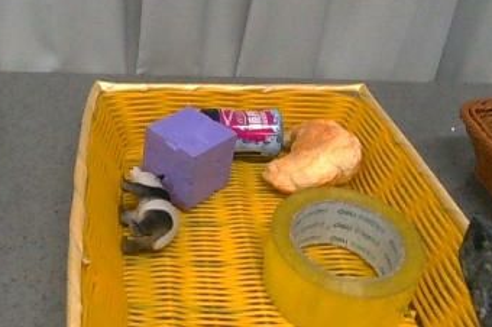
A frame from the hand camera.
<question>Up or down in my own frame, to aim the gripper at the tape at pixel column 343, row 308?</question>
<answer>down</answer>
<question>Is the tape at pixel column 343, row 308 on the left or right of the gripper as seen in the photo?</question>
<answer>right</answer>
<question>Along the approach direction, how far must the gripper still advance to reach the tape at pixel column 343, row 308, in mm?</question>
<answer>192 mm</answer>
